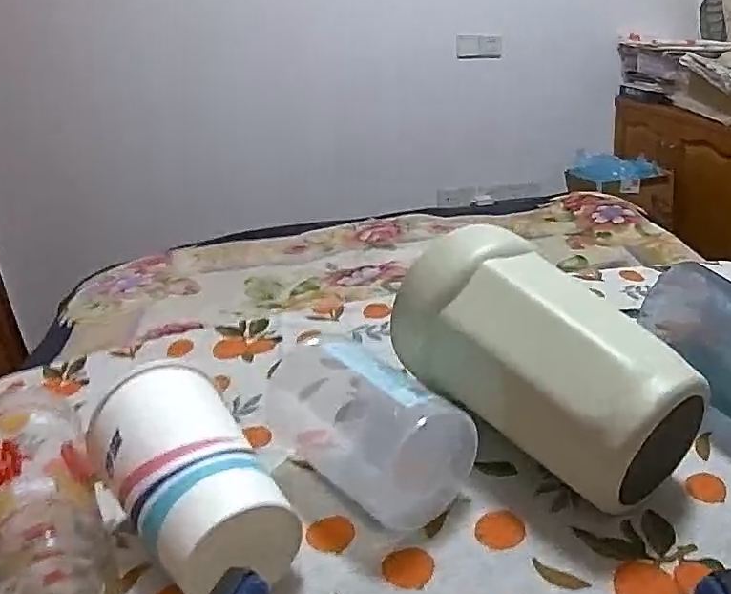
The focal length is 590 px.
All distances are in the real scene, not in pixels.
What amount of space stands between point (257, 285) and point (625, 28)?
187.8 cm

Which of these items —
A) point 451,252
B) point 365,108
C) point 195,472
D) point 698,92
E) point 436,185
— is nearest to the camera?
point 195,472

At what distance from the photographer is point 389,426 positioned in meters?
0.214

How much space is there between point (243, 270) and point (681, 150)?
1529mm

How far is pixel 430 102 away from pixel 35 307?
173.3 cm

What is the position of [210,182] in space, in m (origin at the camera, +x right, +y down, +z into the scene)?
(-0.582, -0.435, 2.115)

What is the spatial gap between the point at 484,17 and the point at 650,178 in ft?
2.820

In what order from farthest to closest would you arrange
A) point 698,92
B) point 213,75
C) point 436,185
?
point 436,185 > point 213,75 > point 698,92

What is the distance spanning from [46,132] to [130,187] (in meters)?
0.419

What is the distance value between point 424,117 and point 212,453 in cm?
209.6

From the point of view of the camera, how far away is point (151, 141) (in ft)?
6.595

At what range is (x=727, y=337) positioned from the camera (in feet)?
0.819

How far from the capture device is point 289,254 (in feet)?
4.347

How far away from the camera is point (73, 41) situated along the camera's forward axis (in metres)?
1.799

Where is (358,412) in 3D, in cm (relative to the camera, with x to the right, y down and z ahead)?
(-0.3, 4.4, 22.4)

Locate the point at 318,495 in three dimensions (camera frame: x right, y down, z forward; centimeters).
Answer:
(-2.3, 8.7, 25.1)

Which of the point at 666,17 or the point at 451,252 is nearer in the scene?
the point at 451,252

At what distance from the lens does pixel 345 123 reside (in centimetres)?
211.5

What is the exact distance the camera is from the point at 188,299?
113.1 centimetres

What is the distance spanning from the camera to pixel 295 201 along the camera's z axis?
7.237ft

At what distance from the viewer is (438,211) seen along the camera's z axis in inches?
59.72

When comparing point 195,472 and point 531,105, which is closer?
point 195,472

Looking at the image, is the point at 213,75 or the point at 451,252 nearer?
the point at 451,252
